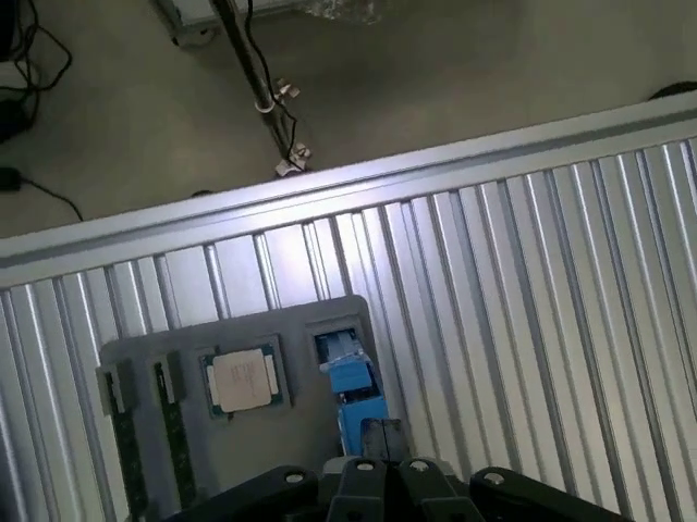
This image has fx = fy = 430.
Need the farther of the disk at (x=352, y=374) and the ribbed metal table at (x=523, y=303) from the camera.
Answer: the ribbed metal table
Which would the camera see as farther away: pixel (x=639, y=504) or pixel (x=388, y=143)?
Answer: pixel (x=388, y=143)
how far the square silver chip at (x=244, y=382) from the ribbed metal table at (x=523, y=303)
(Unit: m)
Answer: 0.223 m
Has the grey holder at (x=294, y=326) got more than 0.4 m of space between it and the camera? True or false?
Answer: false
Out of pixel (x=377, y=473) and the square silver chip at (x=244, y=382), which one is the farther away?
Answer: the square silver chip at (x=244, y=382)
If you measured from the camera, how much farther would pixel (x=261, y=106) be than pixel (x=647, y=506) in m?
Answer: 0.164 m
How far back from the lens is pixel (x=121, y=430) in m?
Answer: 0.295 m
